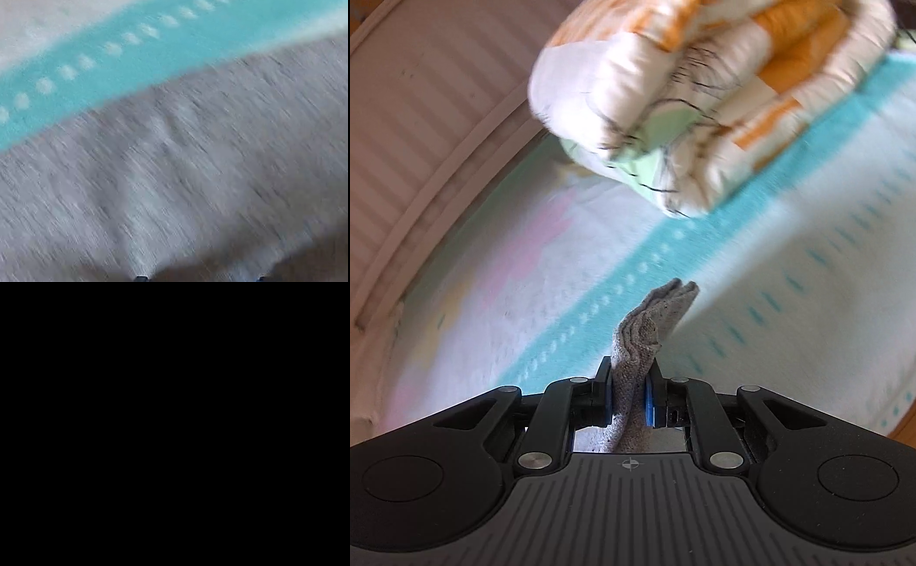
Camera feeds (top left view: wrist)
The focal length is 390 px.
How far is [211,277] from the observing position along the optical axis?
0.150 metres

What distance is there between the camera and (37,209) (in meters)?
0.177

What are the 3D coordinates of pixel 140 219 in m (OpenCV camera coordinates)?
(-0.015, 0.034, 0.169)

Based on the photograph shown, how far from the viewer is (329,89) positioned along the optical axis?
0.219 meters

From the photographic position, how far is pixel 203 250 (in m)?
0.157

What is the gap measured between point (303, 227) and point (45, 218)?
0.387 ft

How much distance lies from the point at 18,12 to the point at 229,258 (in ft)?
0.912

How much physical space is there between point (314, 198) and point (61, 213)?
0.117m

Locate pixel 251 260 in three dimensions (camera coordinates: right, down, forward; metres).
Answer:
(0.032, 0.049, 0.153)

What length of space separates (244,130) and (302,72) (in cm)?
6.4

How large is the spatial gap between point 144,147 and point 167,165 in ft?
0.054

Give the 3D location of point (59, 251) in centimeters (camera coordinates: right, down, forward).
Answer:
(-5.1, 4.7, 16.2)

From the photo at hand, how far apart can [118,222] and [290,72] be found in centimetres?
13.8

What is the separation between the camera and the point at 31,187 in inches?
7.26

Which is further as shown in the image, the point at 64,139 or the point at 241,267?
the point at 64,139

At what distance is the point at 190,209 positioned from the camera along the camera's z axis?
0.170m

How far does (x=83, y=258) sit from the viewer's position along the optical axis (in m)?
0.159

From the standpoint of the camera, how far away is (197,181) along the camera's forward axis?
0.179 metres

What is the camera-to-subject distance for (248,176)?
18.1 cm
